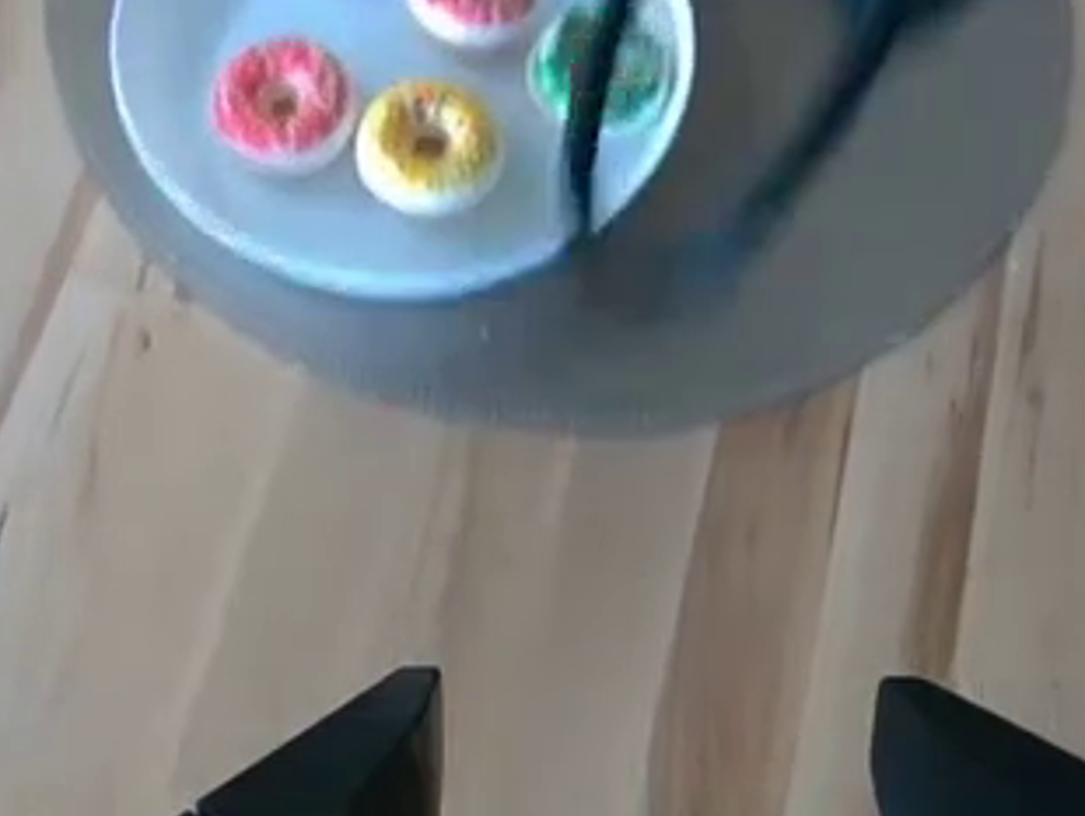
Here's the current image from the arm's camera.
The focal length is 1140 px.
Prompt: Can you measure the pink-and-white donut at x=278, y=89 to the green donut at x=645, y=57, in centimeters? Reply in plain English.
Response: In the real scene, the pink-and-white donut at x=278, y=89 and the green donut at x=645, y=57 are separated by 12.9 cm, point to point.

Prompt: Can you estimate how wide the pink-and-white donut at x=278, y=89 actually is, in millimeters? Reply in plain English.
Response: The pink-and-white donut at x=278, y=89 measures 48 mm across.

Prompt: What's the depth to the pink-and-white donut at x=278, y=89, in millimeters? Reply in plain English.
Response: The distance between the lens and the pink-and-white donut at x=278, y=89 is 389 mm.

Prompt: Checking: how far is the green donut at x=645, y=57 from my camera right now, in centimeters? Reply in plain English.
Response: The camera sees the green donut at x=645, y=57 at a depth of 40.0 cm.

